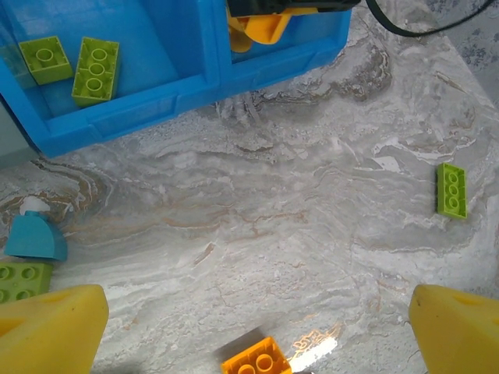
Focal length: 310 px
tool tip to the green brick seen at <451, 189> = 0.36 m
Image vertical correction to aim the gripper at the orange brick seen at <253, 360> = down
the orange brick seen at <253, 360> distance along gripper axis = 0.09 m
